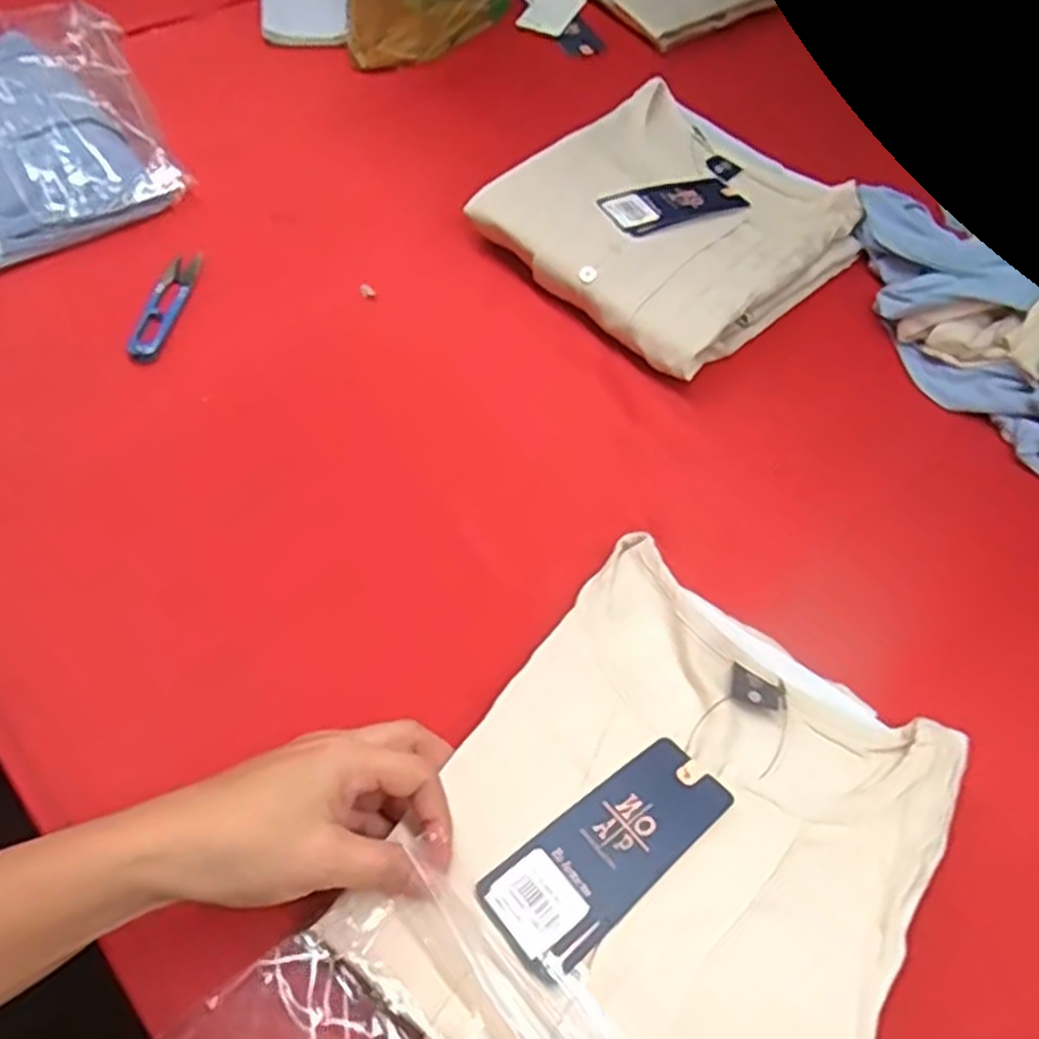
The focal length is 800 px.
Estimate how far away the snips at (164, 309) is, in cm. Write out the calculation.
Endpoints: (192, 256), (135, 362)
Real span ≈ 8.4 cm
Apparent span = √((192 - 135)² + (362 - 256)²) = 120 px
Distance from the camera = focal length × real span / apparent span = 800 × 8.4 / 120 = 56.0 cm
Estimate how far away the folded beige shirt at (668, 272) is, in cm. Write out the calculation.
Endpoints: (464, 209), (860, 217)
Real span ≈ 31.4 cm
Apparent span = √((860 - 464)² + (217 - 209)²) = 396 px
Distance from the camera = focal length × real span / apparent span = 800 × 31.4 / 396 = 63.4 cm
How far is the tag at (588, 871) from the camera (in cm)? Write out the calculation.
Endpoints: (506, 941), (689, 758)
Real span ≈ 11.7 cm
Apparent span = √((689 - 506)² + (941 - 758)²) = 259 px
Distance from the camera = focal length × real span / apparent span = 800 × 11.7 / 259 = 36.1 cm
